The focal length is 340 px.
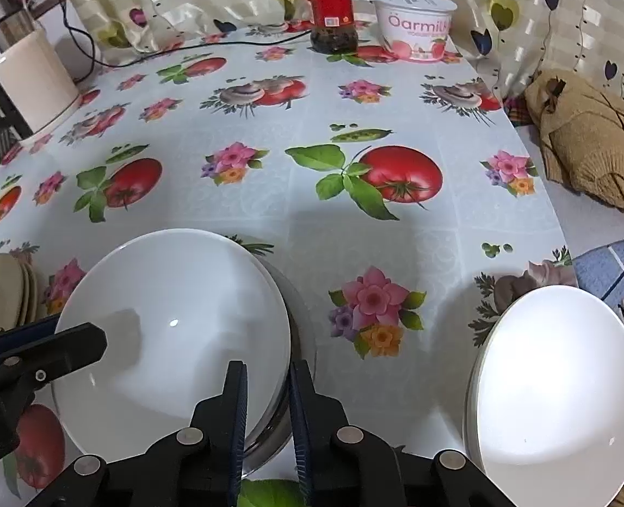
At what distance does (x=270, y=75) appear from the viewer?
378 mm

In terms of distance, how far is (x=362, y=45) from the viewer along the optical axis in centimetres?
41.7

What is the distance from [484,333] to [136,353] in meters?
0.197

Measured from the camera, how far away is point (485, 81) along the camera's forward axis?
19.20 inches

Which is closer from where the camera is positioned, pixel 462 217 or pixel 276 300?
pixel 276 300

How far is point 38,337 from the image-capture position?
0.388ft

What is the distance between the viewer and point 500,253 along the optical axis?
0.686ft

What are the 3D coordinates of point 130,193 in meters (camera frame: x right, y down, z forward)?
(-0.167, -0.059, 0.276)

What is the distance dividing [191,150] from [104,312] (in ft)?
0.679

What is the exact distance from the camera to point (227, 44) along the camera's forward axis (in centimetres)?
47.1

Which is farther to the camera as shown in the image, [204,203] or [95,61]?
[95,61]

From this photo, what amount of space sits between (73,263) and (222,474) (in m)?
0.261

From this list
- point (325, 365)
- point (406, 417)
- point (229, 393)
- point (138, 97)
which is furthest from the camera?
point (138, 97)

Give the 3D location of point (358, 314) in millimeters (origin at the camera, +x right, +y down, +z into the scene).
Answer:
(28, 35, 195)

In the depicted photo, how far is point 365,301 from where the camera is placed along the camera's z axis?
19.9 centimetres

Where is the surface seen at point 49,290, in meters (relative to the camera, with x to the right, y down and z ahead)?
(-0.226, 0.028, 0.224)

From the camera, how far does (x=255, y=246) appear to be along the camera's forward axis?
22.8 cm

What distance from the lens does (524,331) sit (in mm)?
124

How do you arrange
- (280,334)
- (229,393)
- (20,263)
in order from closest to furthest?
(229,393) < (280,334) < (20,263)

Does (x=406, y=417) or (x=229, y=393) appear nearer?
(x=229, y=393)

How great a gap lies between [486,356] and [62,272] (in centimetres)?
31.1

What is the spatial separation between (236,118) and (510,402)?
33.6cm

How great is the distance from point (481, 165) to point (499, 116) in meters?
0.091
